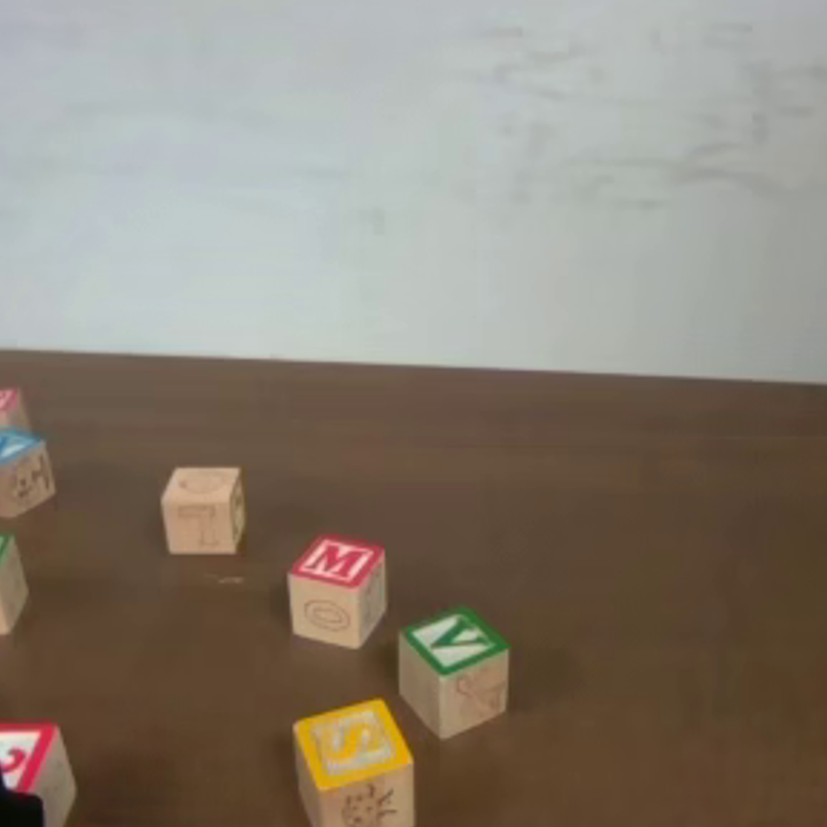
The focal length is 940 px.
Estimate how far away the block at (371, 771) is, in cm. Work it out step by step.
Actual size ≈ 3.4 cm
Edges: (302, 792), (413, 760)
Apparent size = sqrt((413 - 302)^2 + (792 - 760)^2) = 116 px
Distance = focal length * actual size / apparent size = 940 * 3.4 / 116 = 27.6 cm
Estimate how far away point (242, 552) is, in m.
0.433
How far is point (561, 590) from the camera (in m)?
0.415
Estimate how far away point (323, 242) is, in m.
0.591
